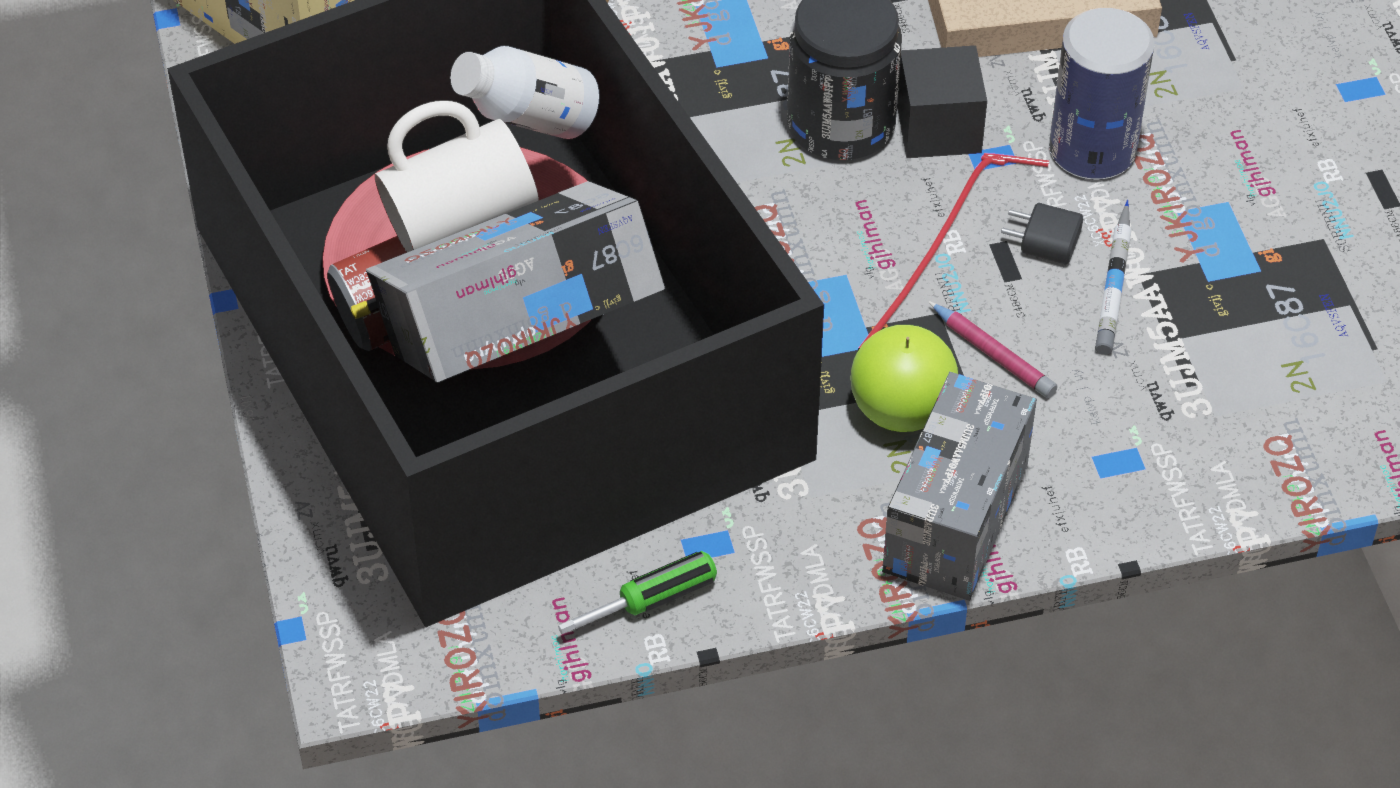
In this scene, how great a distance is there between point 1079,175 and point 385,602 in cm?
62.5

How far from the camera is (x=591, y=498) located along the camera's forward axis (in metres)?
2.08

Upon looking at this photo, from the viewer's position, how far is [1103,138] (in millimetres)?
2308

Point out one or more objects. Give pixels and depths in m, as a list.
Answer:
- box (958,485): 2.080 m
- jar (843,76): 2.283 m

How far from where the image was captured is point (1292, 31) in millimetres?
2445

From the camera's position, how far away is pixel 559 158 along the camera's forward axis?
235.7 cm

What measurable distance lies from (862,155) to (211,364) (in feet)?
3.54

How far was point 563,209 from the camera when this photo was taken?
2119mm

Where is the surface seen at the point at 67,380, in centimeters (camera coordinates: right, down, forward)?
(-64.7, -1.4, 320.9)

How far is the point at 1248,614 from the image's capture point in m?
3.03

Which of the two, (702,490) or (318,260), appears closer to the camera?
(702,490)

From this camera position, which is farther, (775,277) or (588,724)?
(588,724)

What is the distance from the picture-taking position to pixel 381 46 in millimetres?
2256

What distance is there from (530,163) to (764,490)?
0.34m

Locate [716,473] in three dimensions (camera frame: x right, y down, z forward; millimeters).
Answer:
(11, 54, 2137)

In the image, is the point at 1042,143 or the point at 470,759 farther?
the point at 470,759

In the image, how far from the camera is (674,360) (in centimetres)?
202.4

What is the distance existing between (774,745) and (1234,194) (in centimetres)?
83.7
